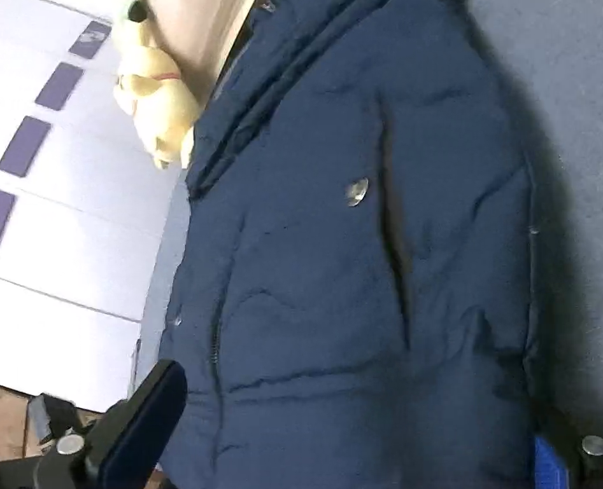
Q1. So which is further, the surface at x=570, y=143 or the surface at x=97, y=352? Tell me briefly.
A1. It would be the surface at x=97, y=352.

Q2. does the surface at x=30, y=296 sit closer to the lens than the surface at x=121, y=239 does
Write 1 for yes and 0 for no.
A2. 1

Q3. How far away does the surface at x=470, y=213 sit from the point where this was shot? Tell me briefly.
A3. It's 124 mm away.

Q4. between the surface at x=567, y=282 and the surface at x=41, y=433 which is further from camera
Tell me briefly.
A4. The surface at x=41, y=433 is further away.

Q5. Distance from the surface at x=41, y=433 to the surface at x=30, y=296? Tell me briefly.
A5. Roughly 1134 mm in a straight line.

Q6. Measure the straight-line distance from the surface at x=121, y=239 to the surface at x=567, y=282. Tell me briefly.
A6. roughly 1632 mm

